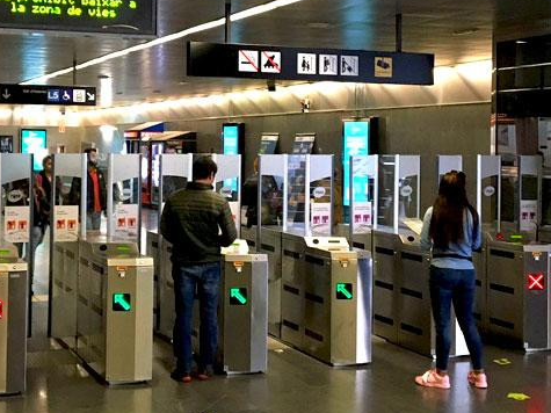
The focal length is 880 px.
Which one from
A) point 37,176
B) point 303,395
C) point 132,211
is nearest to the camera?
point 303,395

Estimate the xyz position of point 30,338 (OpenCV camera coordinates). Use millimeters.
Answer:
(-2305, 1241, 8208)

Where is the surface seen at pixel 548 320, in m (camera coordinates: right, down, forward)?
(2.45, 1.03, 8.11)

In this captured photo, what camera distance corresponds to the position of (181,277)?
6660 mm

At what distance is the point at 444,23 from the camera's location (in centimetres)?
1042

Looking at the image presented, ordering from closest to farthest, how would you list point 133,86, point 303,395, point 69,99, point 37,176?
point 303,395 → point 37,176 → point 69,99 → point 133,86

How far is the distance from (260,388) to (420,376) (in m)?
1.29

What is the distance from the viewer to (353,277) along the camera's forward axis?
736 cm

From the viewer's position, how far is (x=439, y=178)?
27.6 ft

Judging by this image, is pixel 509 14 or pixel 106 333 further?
pixel 509 14

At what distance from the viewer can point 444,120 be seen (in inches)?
599

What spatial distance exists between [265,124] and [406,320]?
13.5 m

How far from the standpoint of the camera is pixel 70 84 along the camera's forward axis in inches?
799

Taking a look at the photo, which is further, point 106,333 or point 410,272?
point 410,272

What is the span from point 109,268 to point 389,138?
10.9 meters

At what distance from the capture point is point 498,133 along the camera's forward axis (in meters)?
10.7

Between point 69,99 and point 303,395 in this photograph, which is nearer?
point 303,395

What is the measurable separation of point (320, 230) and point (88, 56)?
7556mm

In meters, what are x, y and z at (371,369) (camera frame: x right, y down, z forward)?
(0.79, 1.34, 7.33)

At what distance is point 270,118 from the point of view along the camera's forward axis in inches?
826

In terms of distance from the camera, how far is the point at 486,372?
7307 millimetres

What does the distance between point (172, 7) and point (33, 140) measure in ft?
69.1

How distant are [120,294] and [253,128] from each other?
51.4ft
